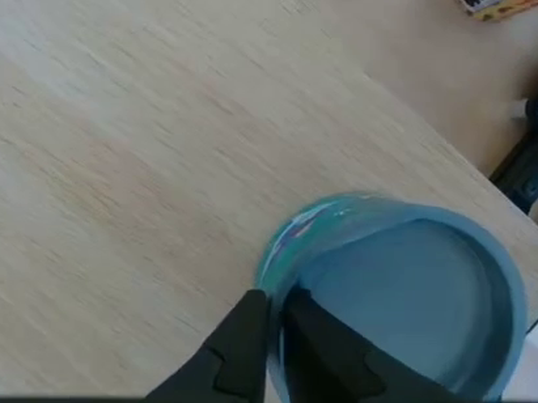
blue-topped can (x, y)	[394, 298]
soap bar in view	No
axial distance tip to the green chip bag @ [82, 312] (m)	Can't see any green chip bag
